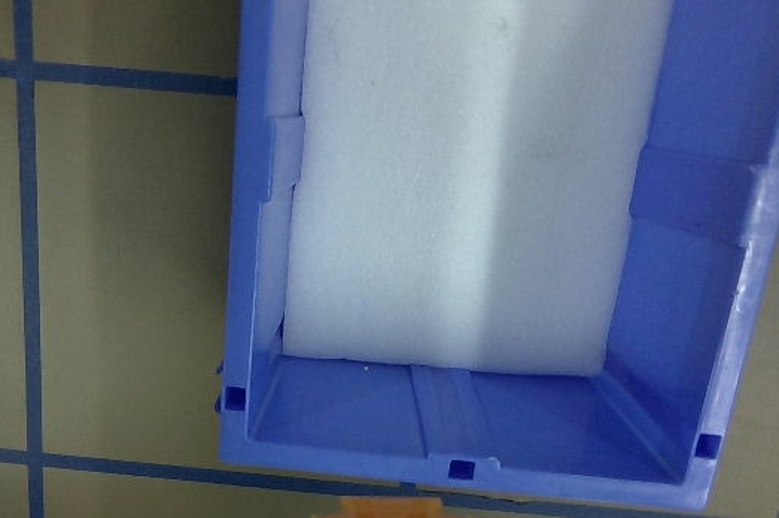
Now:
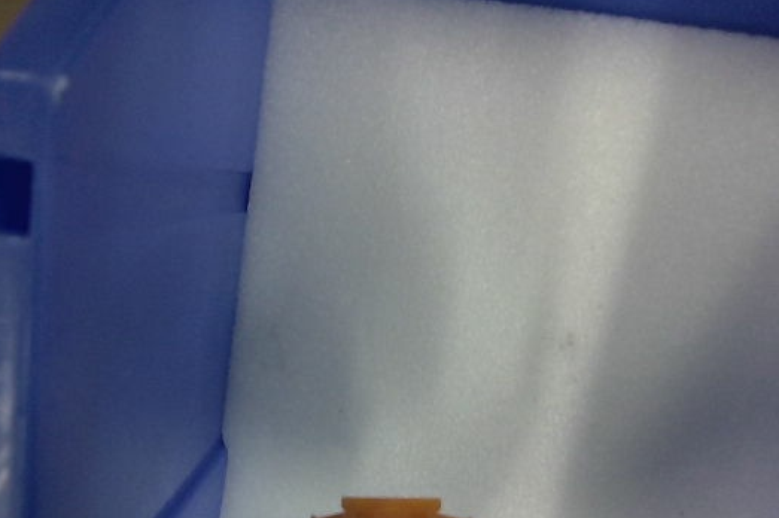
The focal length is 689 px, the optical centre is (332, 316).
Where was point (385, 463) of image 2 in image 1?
[398, 122]
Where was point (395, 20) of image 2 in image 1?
out of view
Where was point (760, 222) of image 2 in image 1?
out of view
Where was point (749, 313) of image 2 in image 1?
[604, 5]
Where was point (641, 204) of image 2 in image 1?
out of view
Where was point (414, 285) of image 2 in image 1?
[411, 3]
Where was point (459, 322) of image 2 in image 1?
[438, 25]
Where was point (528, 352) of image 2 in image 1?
[479, 41]
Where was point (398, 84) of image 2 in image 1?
out of view
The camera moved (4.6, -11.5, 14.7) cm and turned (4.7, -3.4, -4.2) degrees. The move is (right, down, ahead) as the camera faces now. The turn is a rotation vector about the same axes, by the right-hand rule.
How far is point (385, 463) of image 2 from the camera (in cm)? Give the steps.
Same point in image 1: (398, 122)
Lens distortion: small
Corrected for the turn = (398, 122) rotated by (-4.7, 3.4, 4.2) degrees = (450, 187)
Disparity in y = 187 − 463 = -276 px
Pixels from centre = 187 − 316 = -129 px
Depth = (focal length × move down − pixels from centre × move ahead) ÷ disparity = (689 × (-11.5) − (-129) × 14.7) ÷ (-276) = (-7923.5 − (-1896.3)) ÷ (-276) = -6027.2 ÷ (-276) = 21.8 cm
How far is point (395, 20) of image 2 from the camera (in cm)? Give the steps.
Same point in image 1: out of view, so can't triangulate
Estimated depth ≈ 19.4 cm
